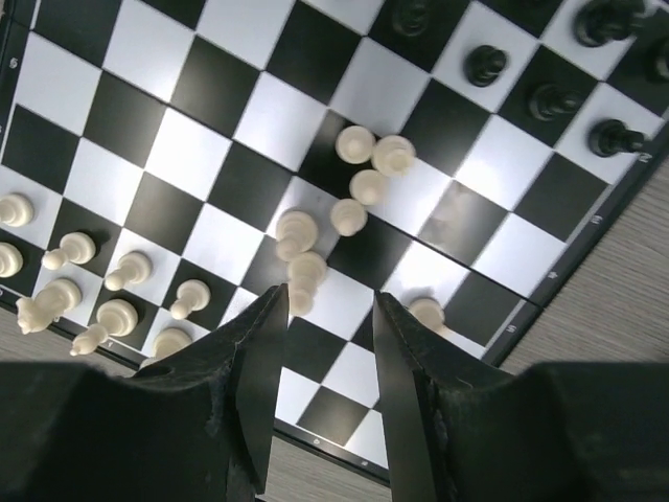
The direct distance between the surface at x=367, y=278 and the surface at x=269, y=324 works out to 0.095 metres.
The actual distance between the surface at x=347, y=377 and the surface at x=38, y=128 is close to 0.192 metres.
The depth of the surface at x=112, y=287 is 0.183 metres.
The distance from the camera to the surface at x=347, y=377 comes out to 0.219 metres.
